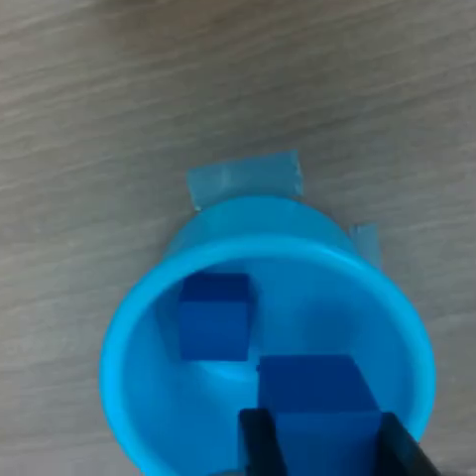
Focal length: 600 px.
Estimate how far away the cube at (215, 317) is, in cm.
23.7
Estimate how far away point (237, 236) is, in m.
0.170
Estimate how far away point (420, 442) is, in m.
0.270
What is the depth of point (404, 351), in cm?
17.5
